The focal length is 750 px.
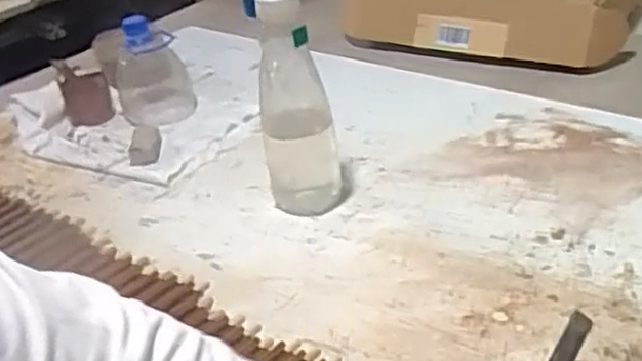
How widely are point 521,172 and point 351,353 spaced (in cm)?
32.3

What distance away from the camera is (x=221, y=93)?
3.652ft

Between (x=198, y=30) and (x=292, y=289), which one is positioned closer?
(x=292, y=289)

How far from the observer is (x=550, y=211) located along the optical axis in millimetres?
737

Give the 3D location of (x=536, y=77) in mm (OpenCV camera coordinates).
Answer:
(301, -144, 1033)

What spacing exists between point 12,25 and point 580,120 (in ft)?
5.466

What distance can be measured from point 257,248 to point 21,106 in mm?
586

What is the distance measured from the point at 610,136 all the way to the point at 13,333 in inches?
29.00

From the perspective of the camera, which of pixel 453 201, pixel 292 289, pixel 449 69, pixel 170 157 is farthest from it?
pixel 449 69

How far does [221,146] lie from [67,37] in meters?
1.256

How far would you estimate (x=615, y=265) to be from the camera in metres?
0.659

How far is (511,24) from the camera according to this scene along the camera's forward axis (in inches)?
41.57

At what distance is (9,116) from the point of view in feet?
3.746

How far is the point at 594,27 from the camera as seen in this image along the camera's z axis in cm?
100.5

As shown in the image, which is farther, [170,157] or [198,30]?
[198,30]

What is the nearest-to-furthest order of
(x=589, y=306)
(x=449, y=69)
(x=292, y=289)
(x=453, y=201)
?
(x=589, y=306), (x=292, y=289), (x=453, y=201), (x=449, y=69)

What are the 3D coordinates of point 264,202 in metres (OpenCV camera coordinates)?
(-0.063, 0.024, 0.832)

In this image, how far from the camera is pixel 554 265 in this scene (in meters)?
0.670

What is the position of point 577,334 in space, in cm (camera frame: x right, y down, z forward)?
(20.5, 12.3, 59.0)

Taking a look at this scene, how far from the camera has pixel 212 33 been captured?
135.5 cm

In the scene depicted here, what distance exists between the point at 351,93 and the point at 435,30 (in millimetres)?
184

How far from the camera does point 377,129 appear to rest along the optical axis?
92.8 cm

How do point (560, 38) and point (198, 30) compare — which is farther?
point (198, 30)
